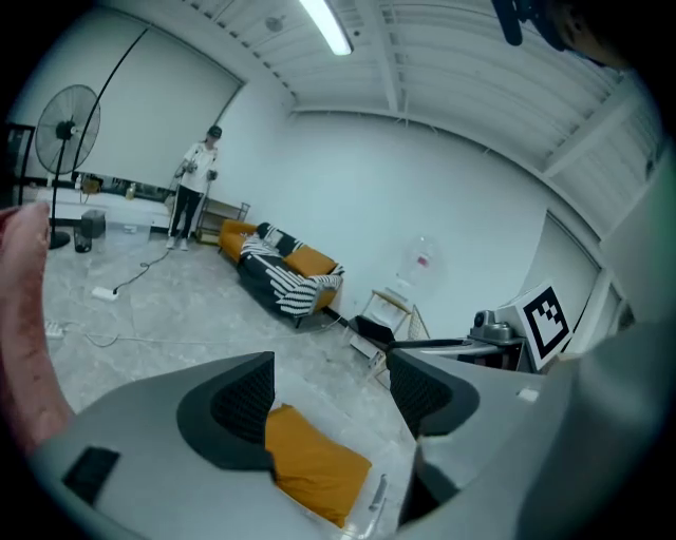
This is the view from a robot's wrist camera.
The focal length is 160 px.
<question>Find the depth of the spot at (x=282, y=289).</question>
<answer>145 centimetres</answer>
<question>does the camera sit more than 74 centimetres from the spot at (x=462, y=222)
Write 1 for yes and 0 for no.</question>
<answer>1</answer>
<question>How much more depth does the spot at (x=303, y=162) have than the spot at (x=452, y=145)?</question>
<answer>77 centimetres</answer>
